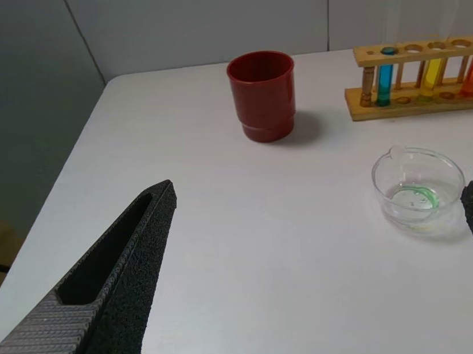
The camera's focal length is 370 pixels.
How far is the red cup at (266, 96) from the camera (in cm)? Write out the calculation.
True size ≈ 11.4 cm
Edges: (256, 52), (277, 139)
Size in the image = √((277 - 256)² + (139 - 52)²) = 89 px
Distance from the camera = focal length · true size / size in the image = 370 · 11.4 / 89 = 47.4 cm
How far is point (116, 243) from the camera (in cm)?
9.4
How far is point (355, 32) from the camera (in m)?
0.636
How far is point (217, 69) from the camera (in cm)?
62.6
